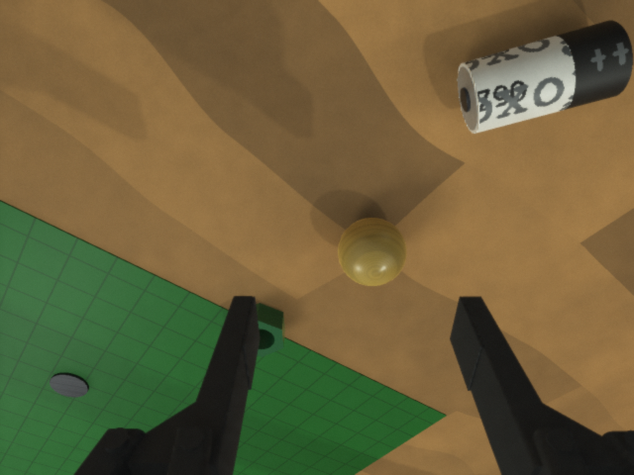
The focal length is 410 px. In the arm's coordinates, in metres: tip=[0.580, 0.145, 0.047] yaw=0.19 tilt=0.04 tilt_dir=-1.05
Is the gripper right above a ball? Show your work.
Ball: pixel (371, 251)
Spot straight below the gripper: (342, 193)
Offset right in the picture ≈ 0.012 m
Offset up in the picture ≈ -0.012 m
Picture right, in the arm's axes = (cos(yaw), sin(yaw)) = (cos(0.19), sin(0.19)) = (0.982, 0.189)
Picture up, in the arm's axes = (-sin(yaw), cos(yaw)) = (-0.189, 0.982)
Move = offset right × picture right + offset up × picture up = 0.012 × (0.982, 0.189) + (-0.012) × (-0.189, 0.982) = (0.014, -0.010) m
Goal = tip + move = (0.580, 0.145) + (0.014, -0.010) = (0.594, 0.135) m
Length of the move = √(0.014² + (-0.010)²) = 0.017 m
Lined up (within 0.02 m)? 0.017 < 0.02, so yes
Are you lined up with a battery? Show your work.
Battery: pixel (545, 76)
Spot straight below the gripper: (342, 193)
Offset right in the picture ≈ 0.065 m
Offset up in the picture ≈ 0.058 m
Picture right, in the arm's axes = (cos(yaw), sin(yaw)) = (cos(0.19), sin(0.19)) = (0.982, 0.189)
Picture up, in the arm's axes = (-sin(yaw), cos(yaw)) = (-0.189, 0.982)
Move = offset right × picture right + offset up × picture up = 0.065 × (0.982, 0.189) + 0.058 × (-0.189, 0.982) = (0.053, 0.069) m
Goal = tip + move = (0.580, 0.145) + (0.053, 0.069) = (0.633, 0.214) m
Length of the move = √(0.053² + 0.069²) = 0.087 m
Lined up (within 0.02 m)? 0.087 ≥ 0.02, so no
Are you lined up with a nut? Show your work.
Nut: pixel (274, 326)
Spot straight below the gripper: (342, 193)
Offset right in the picture ≈ -0.035 m
Offset up in the picture ≈ -0.073 m
Picture right, in the arm's axes = (cos(yaw), sin(yaw)) = (cos(0.19), sin(0.19)) = (0.982, 0.189)
Picture up, in the arm's axes = (-sin(yaw), cos(yaw)) = (-0.189, 0.982)
Move = offset right × picture right + offset up × picture up = -0.035 × (0.982, 0.189) + (-0.073) × (-0.189, 0.982) = (-0.021, -0.078) m
Goal = tip + move = (0.580, 0.145) + (-0.021, -0.078) = (0.559, 0.067) m
Length of the move = √((-0.021)² + (-0.078)²) = 0.081 m
Lined up (within 0.02 m)? 0.081 ≥ 0.02, so no
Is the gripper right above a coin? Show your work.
Coin: pixel (68, 384)
Spot straight below the gripper: (342, 193)
Offset right in the picture ≈ -0.173 m
Offset up in the picture ≈ -0.138 m
Picture right, in the arm's axes = (cos(yaw), sin(yaw)) = (cos(0.19), sin(0.19)) = (0.982, 0.189)
Picture up, in the arm's axes = (-sin(yaw), cos(yaw)) = (-0.189, 0.982)
Move = offset right × picture right + offset up × picture up = -0.173 × (0.982, 0.189) + (-0.138) × (-0.189, 0.982) = (-0.144, -0.168) m
Goal = tip + move = (0.580, 0.145) + (-0.144, -0.168) = (0.436, -0.023) m
Length of the move = √((-0.144)² + (-0.168)²) = 0.221 m
Lined up (within 0.02 m)? 0.221 ≥ 0.02, so no
